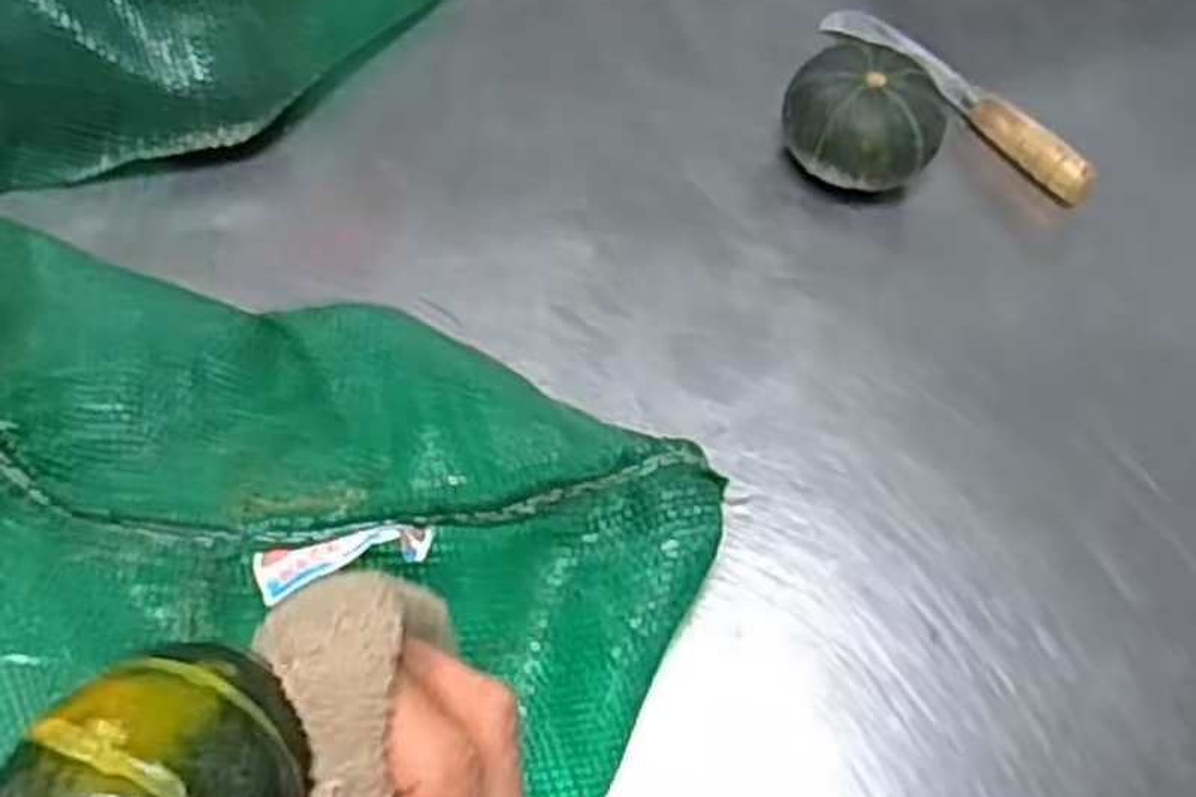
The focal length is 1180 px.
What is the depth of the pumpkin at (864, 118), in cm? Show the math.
Edges: (779, 118), (949, 118)
True size ≈ 10.3 cm
Size in the image = 949 - 779 = 170 px
Depth = focal length × true size / size in the image = 1180 × 10.3 / 170 = 71.5 cm
